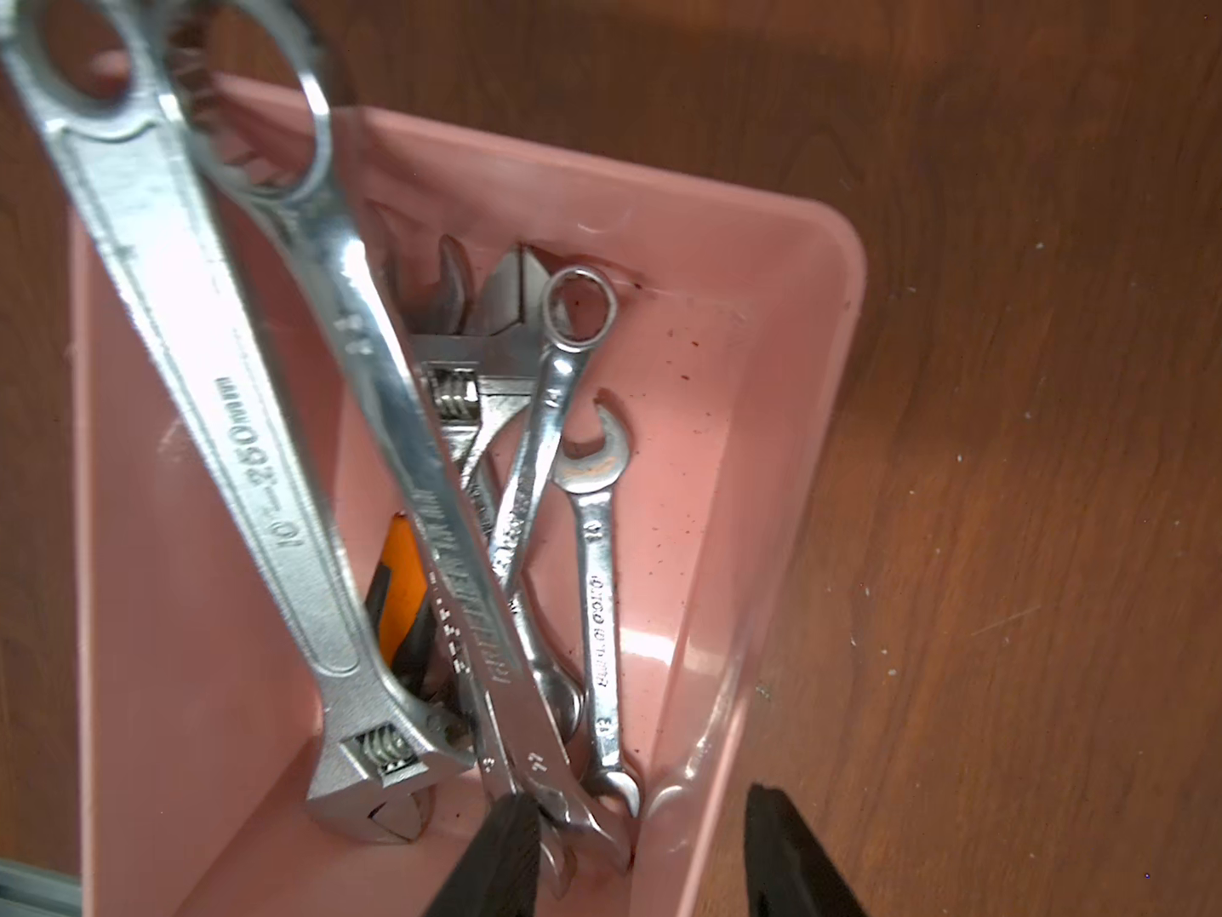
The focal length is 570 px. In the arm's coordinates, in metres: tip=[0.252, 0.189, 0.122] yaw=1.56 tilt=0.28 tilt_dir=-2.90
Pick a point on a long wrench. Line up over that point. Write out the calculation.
Long wrench: pixel (120, 157)
Spot straight below the gripper: (681, 597)
Offset right in the image: about -0.102 m
Offset up in the image: about 0.105 m
Image right, in the arm's axes = (cos(yaw), sin(yaw)) = (cos(1.56), sin(1.56)) = (0.011, 1.000)
Image up, in the arm's axes = (-sin(yaw), cos(yaw)) = (-1.000, 0.011)
Move = offset right * image right + offset up * image up = -0.102 * (0.011, 1.000) + 0.105 * (-1.000, 0.011) = (-0.106, -0.101) m
Goal = tip + move = (0.252, 0.189) + (-0.106, -0.101) = (0.146, 0.088) m
Length of the move = sqrt((-0.106)^2 + (-0.101)^2) = 0.146 m
Lined up to begin with (within 0.02 m)? 0.146 >= 0.02, so no
